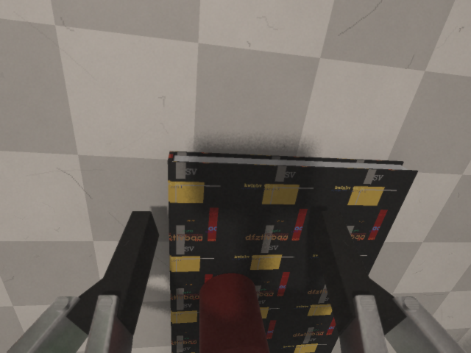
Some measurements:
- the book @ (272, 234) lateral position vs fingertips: 21 mm right
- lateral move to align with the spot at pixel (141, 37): 39 mm left
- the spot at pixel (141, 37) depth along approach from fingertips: 41 mm
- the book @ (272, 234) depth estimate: 156 mm
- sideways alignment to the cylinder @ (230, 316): 3 mm left
